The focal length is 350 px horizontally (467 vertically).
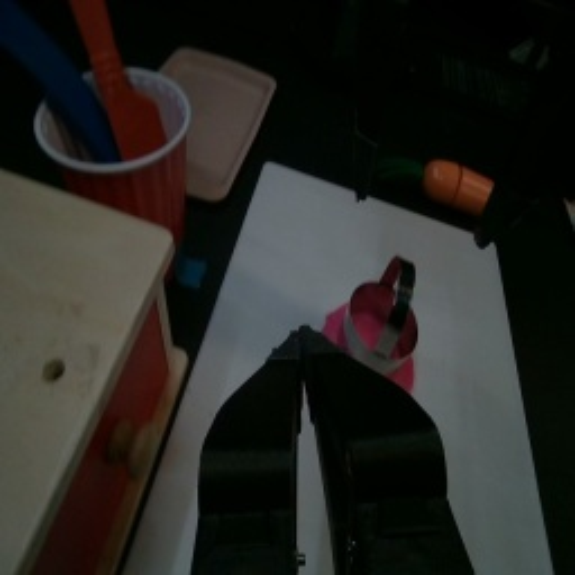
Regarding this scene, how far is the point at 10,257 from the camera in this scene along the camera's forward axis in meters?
0.164

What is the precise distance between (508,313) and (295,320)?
0.204 m

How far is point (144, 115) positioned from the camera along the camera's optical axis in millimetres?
257

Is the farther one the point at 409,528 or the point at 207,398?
the point at 207,398

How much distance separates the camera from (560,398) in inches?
11.28

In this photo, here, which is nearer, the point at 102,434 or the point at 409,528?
the point at 409,528

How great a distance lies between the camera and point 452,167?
37.5 cm

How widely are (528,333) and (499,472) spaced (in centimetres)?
11.6

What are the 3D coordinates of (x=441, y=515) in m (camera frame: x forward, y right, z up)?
(0.069, 0.030, -0.034)

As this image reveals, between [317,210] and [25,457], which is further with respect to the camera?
[317,210]

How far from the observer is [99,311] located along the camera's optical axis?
0.518 ft

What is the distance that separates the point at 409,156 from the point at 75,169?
36.0cm

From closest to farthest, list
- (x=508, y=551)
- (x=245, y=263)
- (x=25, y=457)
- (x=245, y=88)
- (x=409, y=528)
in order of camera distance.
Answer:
(x=409, y=528) → (x=25, y=457) → (x=508, y=551) → (x=245, y=263) → (x=245, y=88)

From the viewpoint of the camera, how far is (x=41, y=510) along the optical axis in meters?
0.119

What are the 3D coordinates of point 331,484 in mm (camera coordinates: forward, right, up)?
(106, 13, -45)

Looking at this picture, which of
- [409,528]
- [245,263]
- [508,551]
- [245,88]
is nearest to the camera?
[409,528]

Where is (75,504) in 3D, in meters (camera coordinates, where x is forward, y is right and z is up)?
(0.153, -0.094, -0.072)

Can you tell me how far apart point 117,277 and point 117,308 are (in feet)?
0.046

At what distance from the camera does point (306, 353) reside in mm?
119

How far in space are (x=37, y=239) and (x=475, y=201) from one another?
1.266 ft

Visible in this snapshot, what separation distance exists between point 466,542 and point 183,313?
0.765ft

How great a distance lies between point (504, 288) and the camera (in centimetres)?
34.0

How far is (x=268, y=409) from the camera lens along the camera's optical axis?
0.085m
